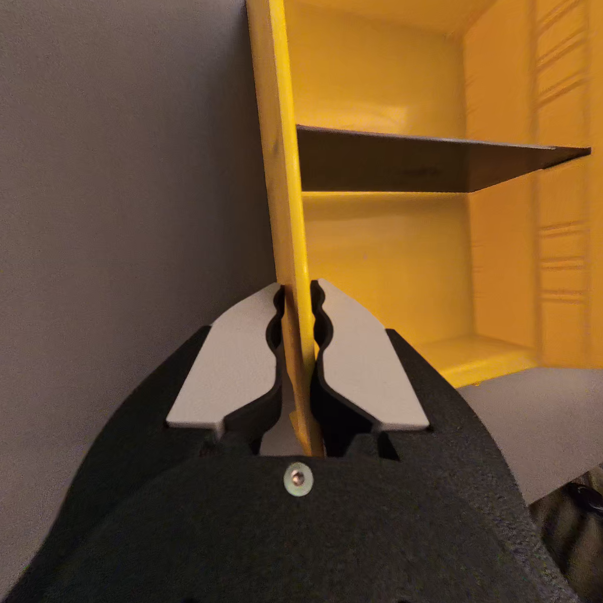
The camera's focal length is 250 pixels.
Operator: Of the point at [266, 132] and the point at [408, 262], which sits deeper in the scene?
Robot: point at [408, 262]
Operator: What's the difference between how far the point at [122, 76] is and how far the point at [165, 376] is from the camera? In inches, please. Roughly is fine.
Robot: 3
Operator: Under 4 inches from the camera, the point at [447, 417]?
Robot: Yes
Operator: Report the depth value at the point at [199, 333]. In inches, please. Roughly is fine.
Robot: 4
